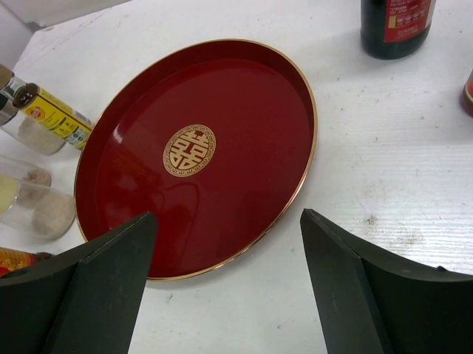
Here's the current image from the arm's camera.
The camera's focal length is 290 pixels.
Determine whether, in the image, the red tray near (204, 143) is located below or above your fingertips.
above
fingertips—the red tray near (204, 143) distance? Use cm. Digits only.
20.2
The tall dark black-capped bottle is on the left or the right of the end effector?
right
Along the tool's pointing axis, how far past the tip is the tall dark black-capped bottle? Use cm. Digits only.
19.5
